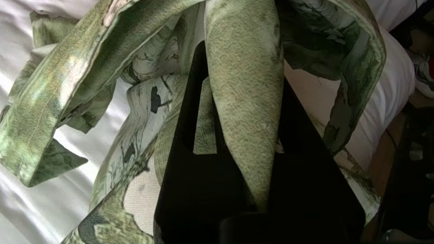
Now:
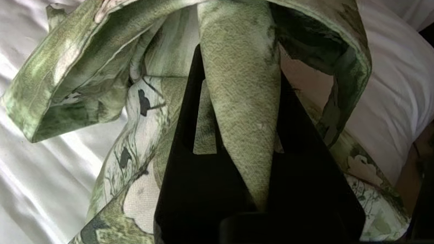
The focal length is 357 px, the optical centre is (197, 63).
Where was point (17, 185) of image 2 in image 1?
[6, 182]
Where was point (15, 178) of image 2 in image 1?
[3, 175]
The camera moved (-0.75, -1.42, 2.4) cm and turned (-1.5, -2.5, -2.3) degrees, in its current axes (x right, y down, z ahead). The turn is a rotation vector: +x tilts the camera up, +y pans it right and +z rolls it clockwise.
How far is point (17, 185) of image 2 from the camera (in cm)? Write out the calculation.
Same point in image 1: (6, 182)
Lens distortion: small
Without the rotation = (6, 182) rotated by (1.5, 2.5, 2.3) degrees = (23, 162)
Disparity in y = 162 - 185 = -23 px
Pixels from centre = 162 - 63 = 99 px
Depth = (focal length · move down - pixels from centre · move ahead) / disparity = (357 · (-1.42) - 99 · 2.4) / (-23) = (-506.94 - 237.6) / (-23) = -744.54 / (-23) = 32.4 cm
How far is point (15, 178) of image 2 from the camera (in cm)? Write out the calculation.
Same point in image 1: (3, 175)
Lens distortion: small
Without the rotation = (3, 175) rotated by (1.5, 2.5, 2.3) degrees = (20, 155)
Disparity in y = 155 - 178 = -23 px
Pixels from centre = 155 - 63 = 92 px
Depth = (focal length · move down - pixels from centre · move ahead) / disparity = (357 · (-1.42) - 92 · 2.4) / (-23) = (-506.94 - 220.8) / (-23) = -727.74 / (-23) = 31.6 cm
